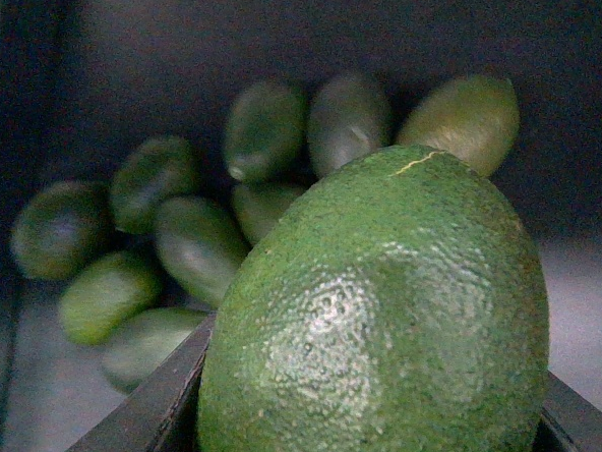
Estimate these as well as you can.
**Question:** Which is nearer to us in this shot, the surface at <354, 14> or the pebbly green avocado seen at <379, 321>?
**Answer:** the pebbly green avocado seen at <379, 321>

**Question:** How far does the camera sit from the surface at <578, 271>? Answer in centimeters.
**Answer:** roughly 24 cm

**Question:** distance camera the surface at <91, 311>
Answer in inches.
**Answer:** roughly 11 in

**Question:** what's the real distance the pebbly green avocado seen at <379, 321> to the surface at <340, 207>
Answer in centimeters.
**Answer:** roughly 2 cm

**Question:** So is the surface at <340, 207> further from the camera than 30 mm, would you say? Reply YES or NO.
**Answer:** YES

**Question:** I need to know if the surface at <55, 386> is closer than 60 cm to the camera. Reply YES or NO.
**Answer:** YES

